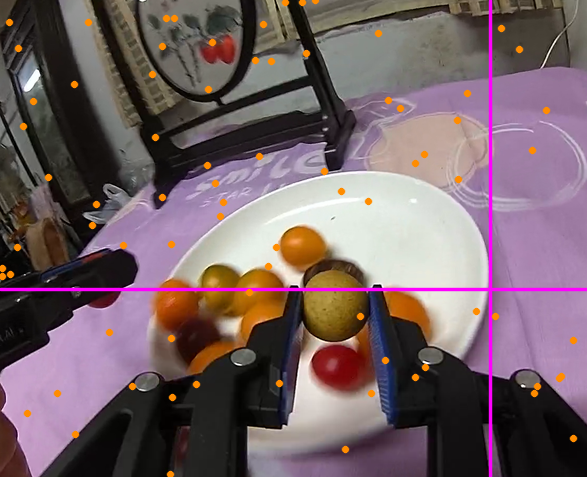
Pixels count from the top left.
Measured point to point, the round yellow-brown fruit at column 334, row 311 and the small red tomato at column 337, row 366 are 0.07 m apart.
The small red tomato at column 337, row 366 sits 0.16 m from the camera.
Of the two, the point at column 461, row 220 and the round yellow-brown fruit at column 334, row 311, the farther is the point at column 461, row 220.
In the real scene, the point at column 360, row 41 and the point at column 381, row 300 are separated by 1.00 m, point to point.
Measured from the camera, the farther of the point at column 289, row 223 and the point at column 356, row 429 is the point at column 289, row 223.
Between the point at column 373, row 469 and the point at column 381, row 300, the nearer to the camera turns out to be the point at column 381, row 300.
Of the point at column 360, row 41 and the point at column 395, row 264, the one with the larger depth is the point at column 360, row 41.
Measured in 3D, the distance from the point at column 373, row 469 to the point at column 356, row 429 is 0.04 m.
